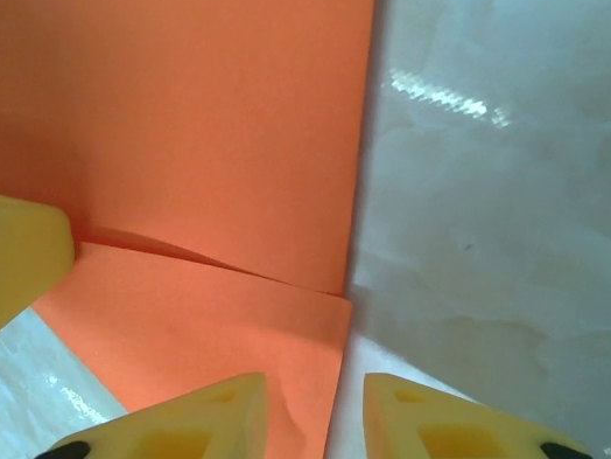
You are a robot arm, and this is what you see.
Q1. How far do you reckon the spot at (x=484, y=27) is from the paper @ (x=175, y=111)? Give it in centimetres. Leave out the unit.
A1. 7.2

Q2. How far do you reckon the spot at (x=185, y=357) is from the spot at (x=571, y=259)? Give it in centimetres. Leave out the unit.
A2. 9.7

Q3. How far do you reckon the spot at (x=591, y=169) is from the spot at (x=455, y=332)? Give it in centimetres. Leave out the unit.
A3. 4.1

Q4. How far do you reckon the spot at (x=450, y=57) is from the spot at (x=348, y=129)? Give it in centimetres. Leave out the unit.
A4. 2.5

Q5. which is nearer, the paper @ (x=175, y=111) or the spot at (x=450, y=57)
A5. spot at (x=450, y=57)

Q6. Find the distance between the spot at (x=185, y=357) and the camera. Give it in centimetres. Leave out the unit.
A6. 12.6

